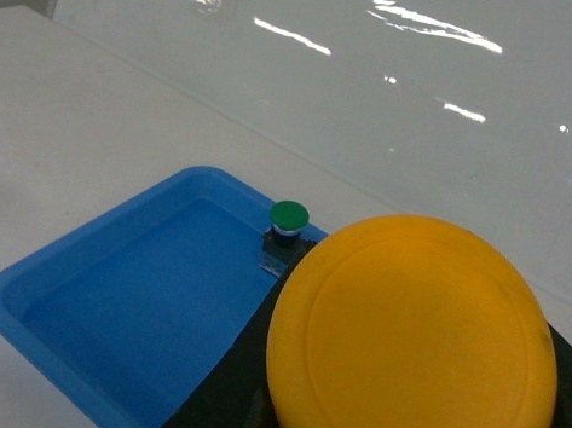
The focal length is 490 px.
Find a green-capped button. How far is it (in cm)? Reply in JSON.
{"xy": [289, 217], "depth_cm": 45.1}
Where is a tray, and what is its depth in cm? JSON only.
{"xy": [125, 310], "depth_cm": 42.0}
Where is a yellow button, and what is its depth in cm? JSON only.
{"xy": [408, 328], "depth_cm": 6.6}
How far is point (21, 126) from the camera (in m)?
0.604
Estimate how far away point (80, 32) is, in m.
0.835
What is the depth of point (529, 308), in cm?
6.9
